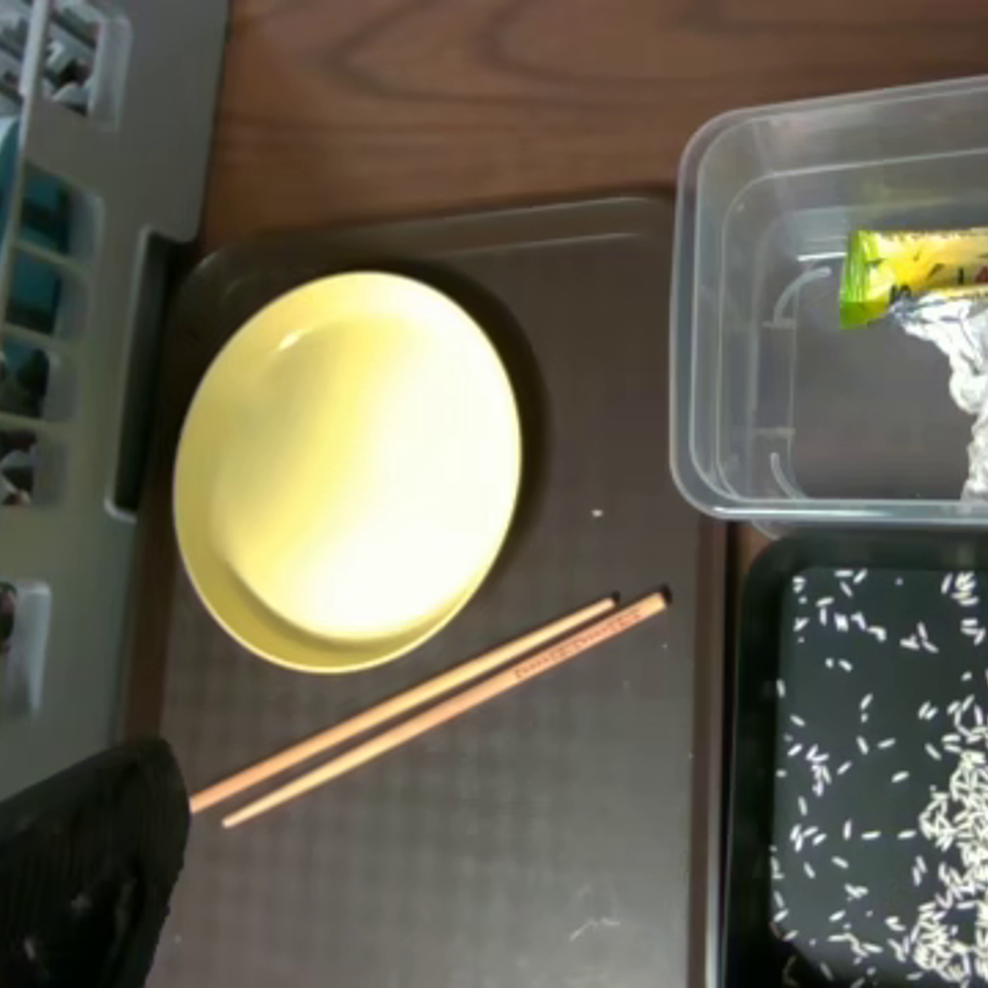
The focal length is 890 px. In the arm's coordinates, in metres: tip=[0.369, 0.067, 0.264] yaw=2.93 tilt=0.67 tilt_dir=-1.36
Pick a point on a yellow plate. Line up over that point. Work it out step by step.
Yellow plate: at (349, 456)
Going straight down, the gripper lands at: (831, 695)
Gap right in the picture ≈ -0.219 m
Gap up in the picture ≈ 0.107 m
Picture right, in the arm's axes = (cos(yaw), sin(yaw)) = (cos(2.93), sin(2.93)) = (-0.978, 0.210)
Picture up, in the arm's axes = (-sin(yaw), cos(yaw)) = (-0.210, -0.978)
Move = gap right × picture right + gap up × picture up = -0.219 × (-0.978, 0.210) + 0.107 × (-0.210, -0.978) = (0.192, -0.151) m
Target = tip + move = (0.369, 0.067) + (0.192, -0.151) = (0.561, -0.084) m
Distance to move = √(0.192² + (-0.151)²) = 0.244 m
Lined up before moving (within 0.02 m)? 0.244 ≥ 0.02, so no
